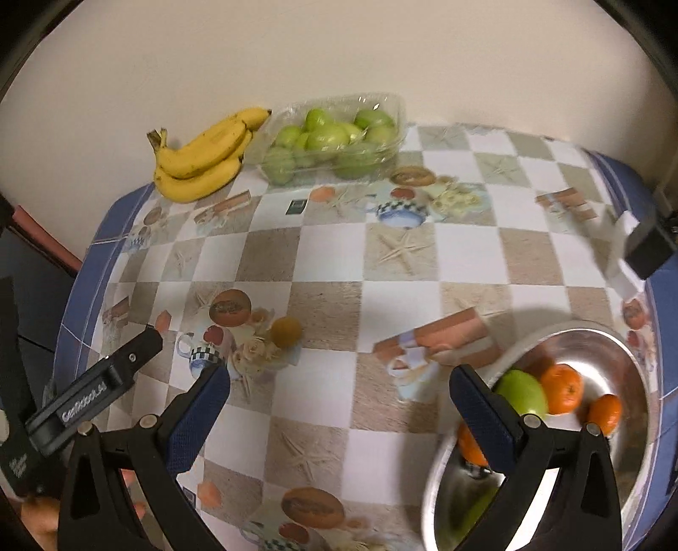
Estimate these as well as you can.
the small yellow-orange fruit near (286,332) further than 370 millimeters from cam
Return a boolean.

False

For the log: distance between the small yellow-orange fruit near (286,332) and the green apple near (523,392) (millimeters)?

Roughly 192 millimeters

Depth check: which is nearer the camera, the checkered printed cloth near (339,263) or the green apple near (523,392)?

The green apple

Point (323,168) and point (515,303): which is further from the camera?

Point (323,168)

Estimate how far from the lens point (415,162) is. [millimeters]

Roughly 276 millimeters

Find the difference in distance from the camera, point (462,149) versus point (270,428). [millimeters]

Roughly 77 millimeters

How far would I have to move to get from the checkered printed cloth near (339,263) to point (323,168) in a straight line (millimeters)?

Roughly 118 millimeters

